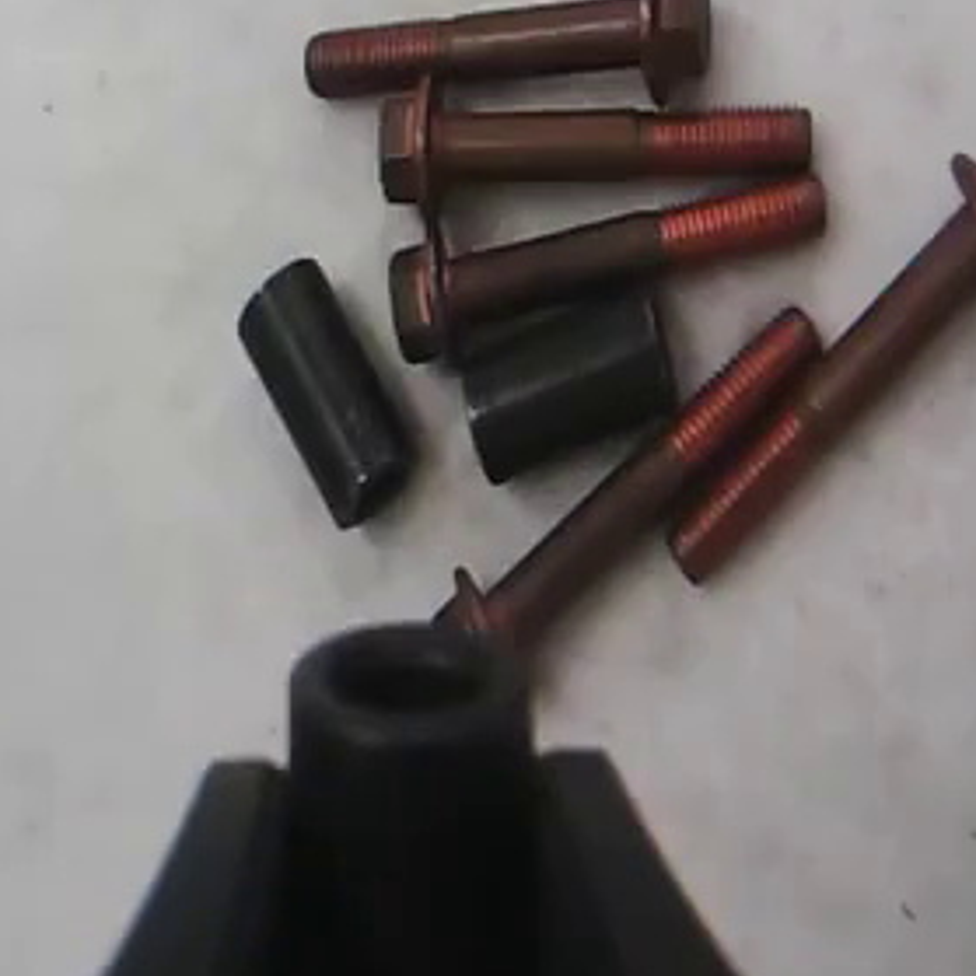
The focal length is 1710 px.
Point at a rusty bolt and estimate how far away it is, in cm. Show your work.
Pixel: (439, 152)
Edge pixels: (379, 141), (809, 141)
Size in pixels = 809 - 379 = 430 px
Physical size ≈ 6.8 cm
Distance = focal length * physical size / size in pixels = 1710 * 6.8 / 430 = 27.0 cm
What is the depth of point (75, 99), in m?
0.299
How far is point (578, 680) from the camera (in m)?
0.264
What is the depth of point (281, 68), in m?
0.292
